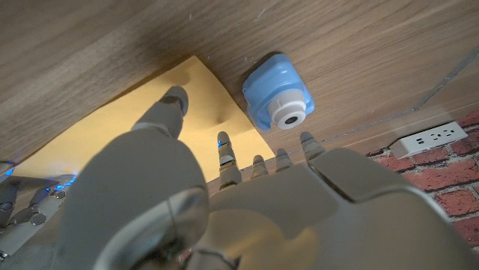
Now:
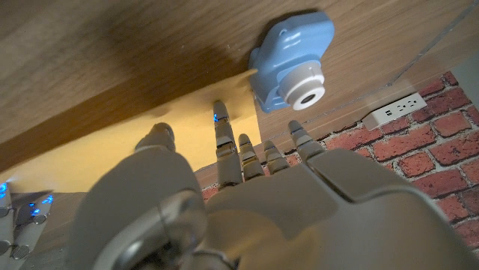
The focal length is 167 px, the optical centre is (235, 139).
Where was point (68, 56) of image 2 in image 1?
[125, 60]
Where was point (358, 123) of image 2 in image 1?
[385, 150]
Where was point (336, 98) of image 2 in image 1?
[354, 118]
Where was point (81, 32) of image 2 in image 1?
[138, 42]
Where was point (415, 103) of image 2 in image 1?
[452, 132]
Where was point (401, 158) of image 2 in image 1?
[437, 194]
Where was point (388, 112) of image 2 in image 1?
[419, 140]
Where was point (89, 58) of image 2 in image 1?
[139, 62]
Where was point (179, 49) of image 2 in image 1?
[205, 59]
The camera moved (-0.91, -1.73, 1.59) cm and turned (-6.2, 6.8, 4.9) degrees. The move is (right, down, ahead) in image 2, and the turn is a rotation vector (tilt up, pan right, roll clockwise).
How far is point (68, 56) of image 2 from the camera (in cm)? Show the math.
Match in image 1: (125, 60)
Lens distortion: small, but non-square pixels can throw off triangulation
Depth: about 9.1 cm
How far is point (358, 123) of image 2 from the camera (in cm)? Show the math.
Match in image 1: (385, 150)
Lens distortion: small
With the camera's turn undone = (385, 150) rotated by (6.2, -6.8, -4.9) degrees = (352, 121)
Disparity in x = 352 - 358 = -6 px, too small to triangulate
Depth: about 58.8 cm
